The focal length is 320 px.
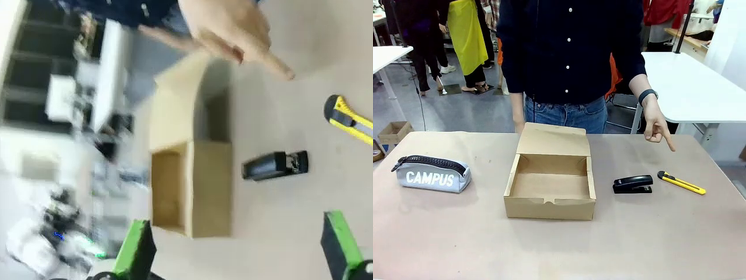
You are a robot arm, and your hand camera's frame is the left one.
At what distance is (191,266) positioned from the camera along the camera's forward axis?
0.716 metres

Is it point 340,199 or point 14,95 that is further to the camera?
point 14,95

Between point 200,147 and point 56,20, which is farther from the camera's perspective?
point 56,20

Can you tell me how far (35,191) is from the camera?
18.384 ft

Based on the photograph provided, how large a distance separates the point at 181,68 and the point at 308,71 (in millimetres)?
326

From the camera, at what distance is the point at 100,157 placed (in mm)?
5687

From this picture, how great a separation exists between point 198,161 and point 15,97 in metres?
6.360

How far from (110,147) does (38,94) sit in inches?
87.60

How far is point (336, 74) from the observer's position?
391 mm

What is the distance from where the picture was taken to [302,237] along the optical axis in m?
0.418

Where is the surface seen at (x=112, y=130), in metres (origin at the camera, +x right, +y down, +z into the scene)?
(-1.145, -0.154, 4.884)

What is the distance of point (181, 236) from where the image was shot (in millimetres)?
777

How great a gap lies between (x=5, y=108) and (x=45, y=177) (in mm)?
1617

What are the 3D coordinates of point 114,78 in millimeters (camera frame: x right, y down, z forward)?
(-457, -384, 1962)

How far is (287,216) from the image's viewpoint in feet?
1.486

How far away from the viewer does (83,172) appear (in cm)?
268.7

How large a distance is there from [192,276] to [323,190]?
0.433m

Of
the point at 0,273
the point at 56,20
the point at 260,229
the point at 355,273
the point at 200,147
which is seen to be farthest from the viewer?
the point at 56,20

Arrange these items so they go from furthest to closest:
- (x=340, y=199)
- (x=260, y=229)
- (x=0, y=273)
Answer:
(x=0, y=273) > (x=260, y=229) > (x=340, y=199)

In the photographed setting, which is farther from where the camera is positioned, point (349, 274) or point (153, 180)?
point (153, 180)

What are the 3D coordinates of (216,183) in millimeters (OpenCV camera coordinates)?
(55, 81, 586)

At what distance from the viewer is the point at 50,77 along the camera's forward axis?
6224 mm

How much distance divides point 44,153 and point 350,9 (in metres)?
6.238
